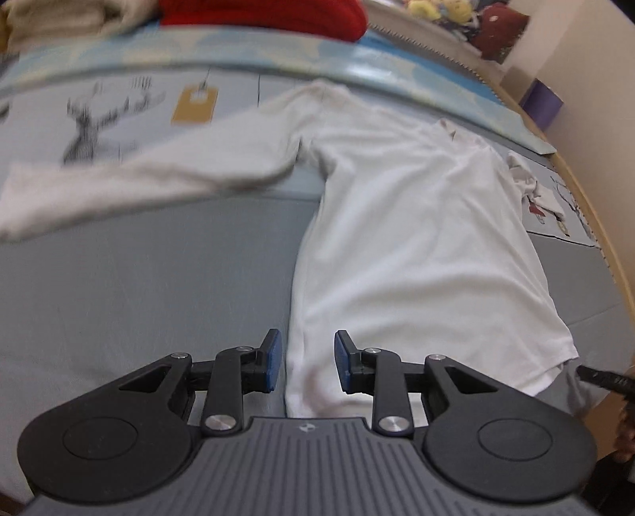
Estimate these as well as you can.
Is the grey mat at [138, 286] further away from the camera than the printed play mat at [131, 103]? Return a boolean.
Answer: False
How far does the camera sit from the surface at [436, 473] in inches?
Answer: 1.7 inches.
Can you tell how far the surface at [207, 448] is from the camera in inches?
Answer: 1.9 inches.
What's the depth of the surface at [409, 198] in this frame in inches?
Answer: 15.1 inches.
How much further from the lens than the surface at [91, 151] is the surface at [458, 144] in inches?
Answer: 11.0 inches.
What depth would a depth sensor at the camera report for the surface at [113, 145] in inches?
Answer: 11.7 inches.
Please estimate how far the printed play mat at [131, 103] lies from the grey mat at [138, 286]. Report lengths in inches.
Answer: 12.7 inches.
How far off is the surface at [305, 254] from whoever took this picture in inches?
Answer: 11.1 inches.
